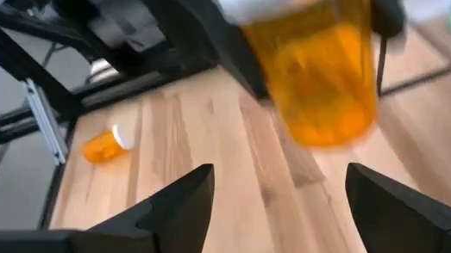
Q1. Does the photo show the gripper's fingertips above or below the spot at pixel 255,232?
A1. In the photo, the gripper's fingertips are above the spot at pixel 255,232.

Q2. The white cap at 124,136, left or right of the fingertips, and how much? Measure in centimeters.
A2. Probably 23cm left.

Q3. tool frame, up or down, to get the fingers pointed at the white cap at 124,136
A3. Move down.

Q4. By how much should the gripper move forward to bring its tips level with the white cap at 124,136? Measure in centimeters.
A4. 33cm more.

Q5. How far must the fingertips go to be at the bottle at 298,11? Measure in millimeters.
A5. Around 60mm, I'd say.

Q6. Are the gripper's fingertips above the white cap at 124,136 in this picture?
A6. No.

